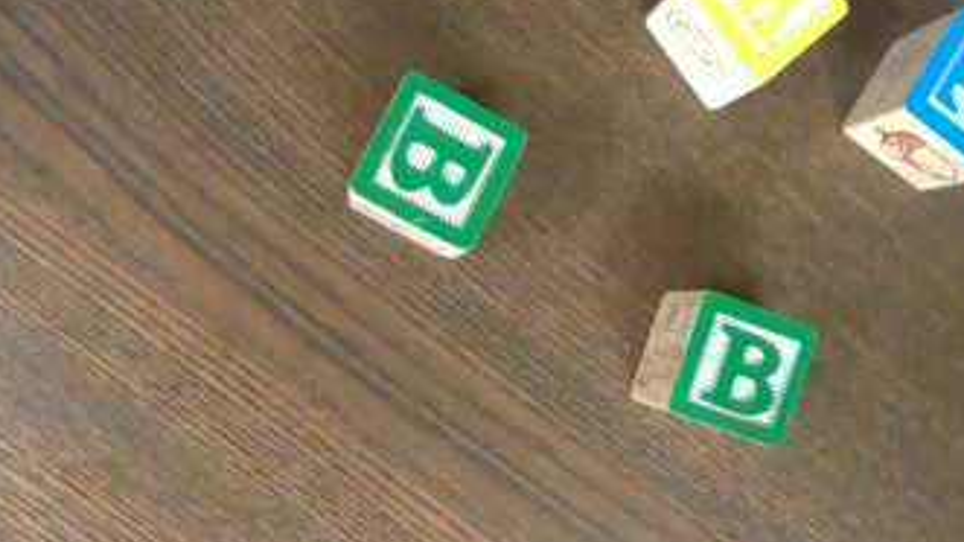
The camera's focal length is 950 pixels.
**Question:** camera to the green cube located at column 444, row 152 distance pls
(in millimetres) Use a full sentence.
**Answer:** The z-distance from the camera to the green cube located at column 444, row 152 is 206 millimetres.

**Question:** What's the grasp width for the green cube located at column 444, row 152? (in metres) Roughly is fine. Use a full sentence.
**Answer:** From the image, the width of the green cube located at column 444, row 152 is estimated at 0.03 metres.

